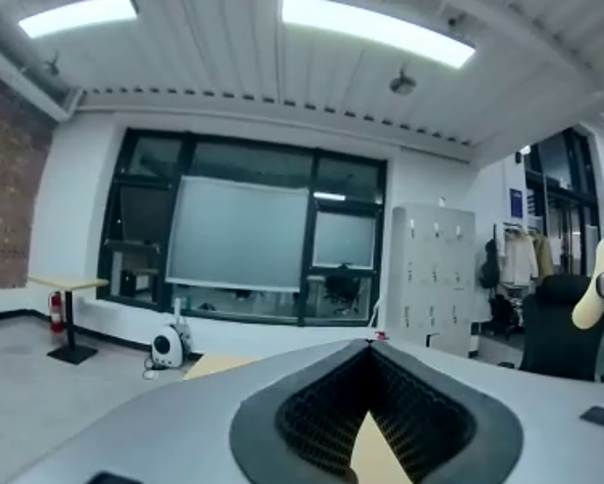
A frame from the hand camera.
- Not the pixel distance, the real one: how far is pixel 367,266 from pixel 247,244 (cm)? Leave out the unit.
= 143.4
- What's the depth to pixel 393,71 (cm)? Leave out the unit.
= 169.0
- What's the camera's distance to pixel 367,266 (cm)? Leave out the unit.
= 285.5
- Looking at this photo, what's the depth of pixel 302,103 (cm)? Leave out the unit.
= 243.6
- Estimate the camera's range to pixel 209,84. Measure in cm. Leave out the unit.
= 226.0
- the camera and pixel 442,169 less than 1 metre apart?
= no
